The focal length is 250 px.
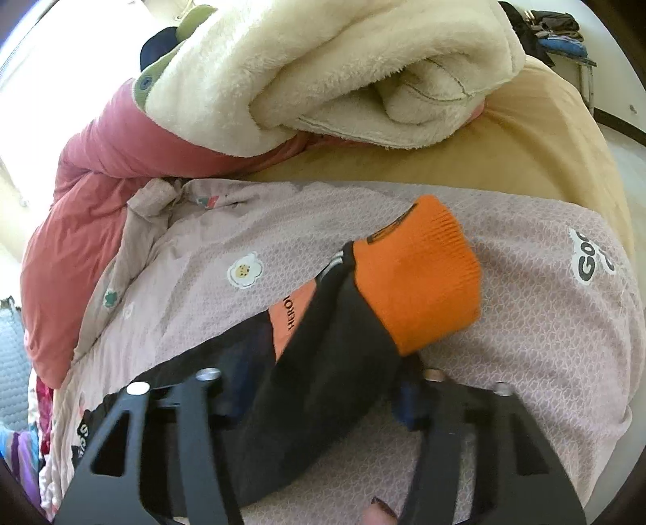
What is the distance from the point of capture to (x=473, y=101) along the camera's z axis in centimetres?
13.2

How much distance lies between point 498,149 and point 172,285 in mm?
366

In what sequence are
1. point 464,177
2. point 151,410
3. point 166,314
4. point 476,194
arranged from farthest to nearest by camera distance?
point 166,314, point 464,177, point 476,194, point 151,410

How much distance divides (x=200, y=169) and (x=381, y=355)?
34.7cm

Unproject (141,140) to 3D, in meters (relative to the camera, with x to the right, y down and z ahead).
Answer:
(-0.247, -0.171, 0.242)

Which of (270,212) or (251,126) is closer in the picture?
(251,126)

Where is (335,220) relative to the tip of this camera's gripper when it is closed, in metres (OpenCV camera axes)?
(0.009, -0.068, 0.045)

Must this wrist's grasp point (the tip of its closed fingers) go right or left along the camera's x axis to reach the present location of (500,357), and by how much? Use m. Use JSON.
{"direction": "right", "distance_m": 0.075}

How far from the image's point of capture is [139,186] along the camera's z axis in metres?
0.363

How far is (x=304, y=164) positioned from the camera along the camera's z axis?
303 mm

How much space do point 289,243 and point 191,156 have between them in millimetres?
219

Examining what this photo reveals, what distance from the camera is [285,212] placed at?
0.204m

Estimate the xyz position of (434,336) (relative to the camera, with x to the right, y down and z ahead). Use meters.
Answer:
(0.044, 0.028, 0.086)

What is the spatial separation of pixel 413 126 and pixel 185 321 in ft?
0.883

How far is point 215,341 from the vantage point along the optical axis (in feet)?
0.550

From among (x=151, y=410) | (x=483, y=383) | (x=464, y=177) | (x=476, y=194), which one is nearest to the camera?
(x=151, y=410)

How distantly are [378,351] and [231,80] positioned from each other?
15.2 cm

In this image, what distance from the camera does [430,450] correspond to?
46 mm

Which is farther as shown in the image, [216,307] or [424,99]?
[216,307]

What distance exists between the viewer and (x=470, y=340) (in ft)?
0.302

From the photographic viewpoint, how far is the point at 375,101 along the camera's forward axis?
7.31 inches

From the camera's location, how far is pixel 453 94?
12.6cm

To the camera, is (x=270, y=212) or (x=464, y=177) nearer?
(x=464, y=177)

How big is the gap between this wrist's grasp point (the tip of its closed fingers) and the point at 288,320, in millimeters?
28

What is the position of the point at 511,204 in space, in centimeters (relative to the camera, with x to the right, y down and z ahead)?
(11.7, -3.7, 11.6)

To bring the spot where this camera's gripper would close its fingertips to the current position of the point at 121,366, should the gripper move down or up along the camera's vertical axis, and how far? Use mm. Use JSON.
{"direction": "down", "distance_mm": 99}
